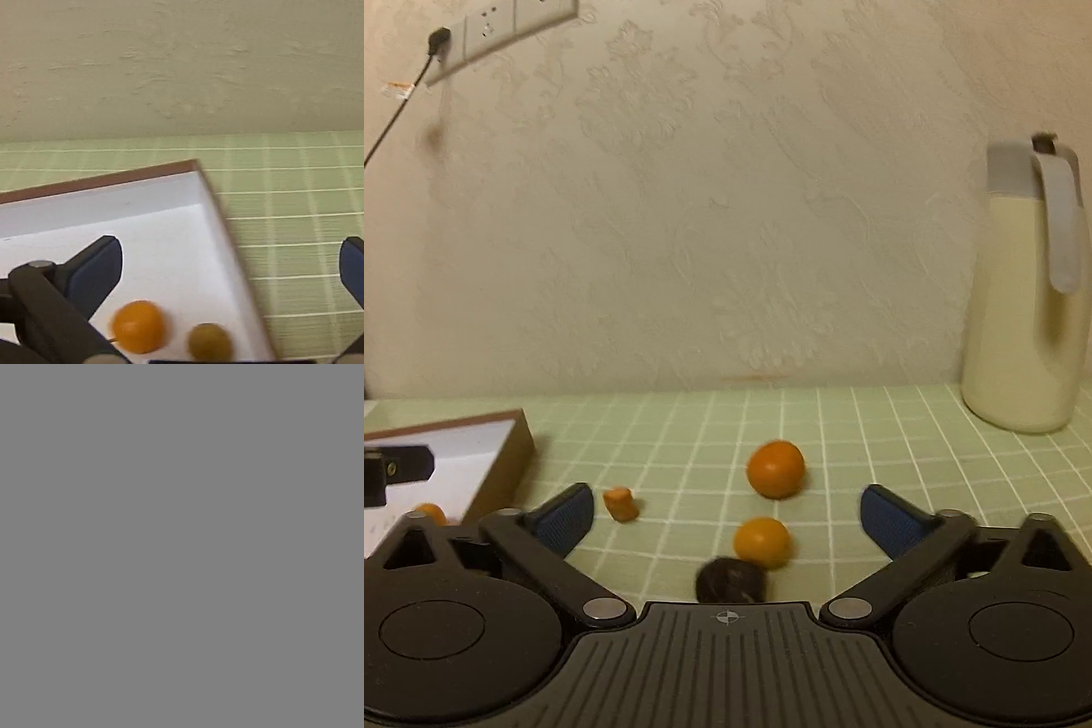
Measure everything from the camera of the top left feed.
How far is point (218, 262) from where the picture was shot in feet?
1.02

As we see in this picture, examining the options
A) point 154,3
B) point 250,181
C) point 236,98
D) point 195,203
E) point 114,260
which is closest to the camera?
point 114,260

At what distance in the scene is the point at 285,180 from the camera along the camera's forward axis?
388 millimetres

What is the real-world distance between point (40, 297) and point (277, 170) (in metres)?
0.34

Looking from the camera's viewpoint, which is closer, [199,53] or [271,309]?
[271,309]

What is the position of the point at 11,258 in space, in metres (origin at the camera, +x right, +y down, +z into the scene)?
(-0.144, 0.066, 0.337)

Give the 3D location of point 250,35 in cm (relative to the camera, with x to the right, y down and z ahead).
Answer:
(7.1, -15.5, 43.2)

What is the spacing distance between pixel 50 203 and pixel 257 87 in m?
0.26

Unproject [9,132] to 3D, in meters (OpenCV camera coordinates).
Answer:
(-0.230, -0.061, 0.536)

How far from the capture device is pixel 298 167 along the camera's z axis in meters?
0.40

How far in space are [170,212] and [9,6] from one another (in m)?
0.31

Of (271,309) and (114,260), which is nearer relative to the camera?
(114,260)

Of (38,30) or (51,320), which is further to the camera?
(38,30)

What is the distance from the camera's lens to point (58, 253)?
338 millimetres

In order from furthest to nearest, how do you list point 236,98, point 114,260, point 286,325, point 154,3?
point 236,98 → point 154,3 → point 286,325 → point 114,260

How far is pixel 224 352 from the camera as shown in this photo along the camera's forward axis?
0.751 feet

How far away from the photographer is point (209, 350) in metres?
0.23

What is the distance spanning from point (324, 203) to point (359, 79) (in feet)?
0.58

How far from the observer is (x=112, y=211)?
14.21 inches

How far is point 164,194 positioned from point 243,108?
174 millimetres

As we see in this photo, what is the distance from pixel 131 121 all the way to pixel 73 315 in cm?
43.8

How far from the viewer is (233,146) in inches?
17.57

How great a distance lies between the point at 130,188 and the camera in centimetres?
35.2
